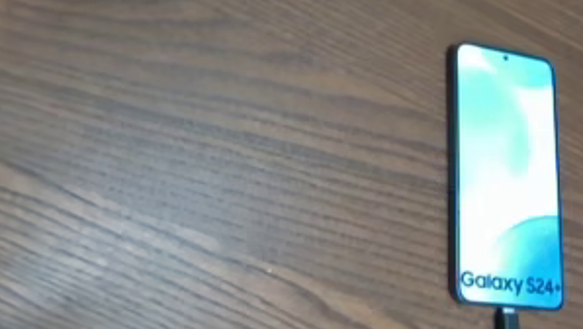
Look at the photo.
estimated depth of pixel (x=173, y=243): 31.5 cm
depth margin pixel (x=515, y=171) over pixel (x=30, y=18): 10.7 cm
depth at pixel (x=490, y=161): 40.3 cm
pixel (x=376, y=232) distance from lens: 36.9 cm
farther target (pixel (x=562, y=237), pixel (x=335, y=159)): pixel (x=562, y=237)
